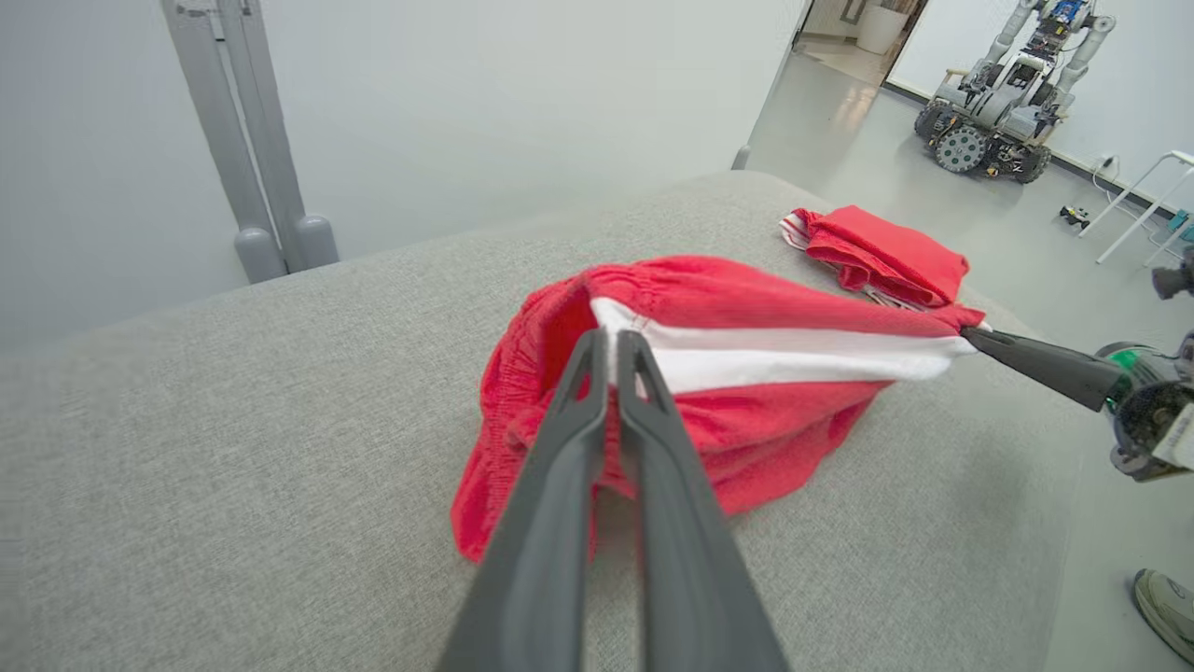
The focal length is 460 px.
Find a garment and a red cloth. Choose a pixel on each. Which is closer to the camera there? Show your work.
Garment: at (781, 353), depth ≈ 15.0 cm
Red cloth: at (889, 258), depth ≈ 43.3 cm
Comparison: 15.0 < 43.3
Closer to the camera: garment
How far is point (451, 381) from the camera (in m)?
0.27
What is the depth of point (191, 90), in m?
0.42
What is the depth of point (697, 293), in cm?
13.2
